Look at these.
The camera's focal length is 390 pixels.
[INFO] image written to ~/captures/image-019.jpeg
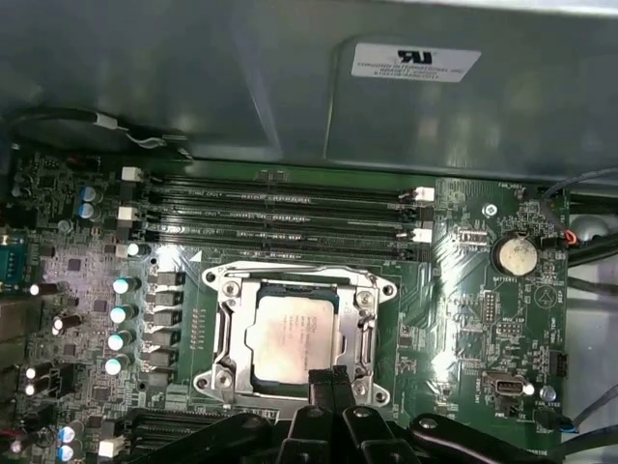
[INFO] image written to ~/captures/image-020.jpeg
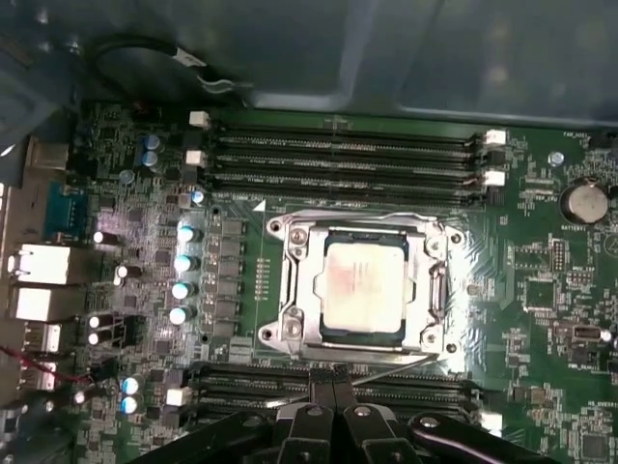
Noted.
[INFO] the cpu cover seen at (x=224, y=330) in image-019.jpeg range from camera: 19.8 cm
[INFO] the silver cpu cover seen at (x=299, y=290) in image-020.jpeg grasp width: 8.3 cm
